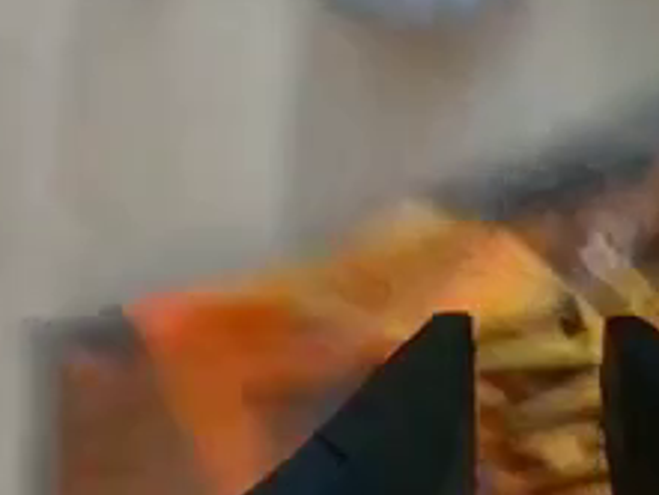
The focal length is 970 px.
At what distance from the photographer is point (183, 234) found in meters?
0.17

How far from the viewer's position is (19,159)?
18.6 cm

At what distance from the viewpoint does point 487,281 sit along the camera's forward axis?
0.15 metres

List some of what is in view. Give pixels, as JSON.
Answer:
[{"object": "orange-brown packet", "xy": [493, 365]}]

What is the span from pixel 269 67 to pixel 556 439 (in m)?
0.08

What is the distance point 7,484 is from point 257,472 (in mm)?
54

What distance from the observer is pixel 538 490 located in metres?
0.13

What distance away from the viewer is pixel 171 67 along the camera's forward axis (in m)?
0.18

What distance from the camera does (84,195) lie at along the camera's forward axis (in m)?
0.18

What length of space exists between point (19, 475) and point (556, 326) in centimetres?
9.6

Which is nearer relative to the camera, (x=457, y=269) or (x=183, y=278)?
(x=457, y=269)

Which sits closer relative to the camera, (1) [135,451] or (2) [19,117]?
(1) [135,451]

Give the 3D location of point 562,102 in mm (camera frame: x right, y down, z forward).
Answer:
(39, -24, 156)

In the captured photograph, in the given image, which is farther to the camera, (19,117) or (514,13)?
(19,117)

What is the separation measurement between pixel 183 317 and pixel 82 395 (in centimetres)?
2.0

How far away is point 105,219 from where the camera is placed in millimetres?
178

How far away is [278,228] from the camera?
168 mm

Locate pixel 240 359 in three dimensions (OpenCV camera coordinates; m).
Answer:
(-0.013, 0.017, 0.154)
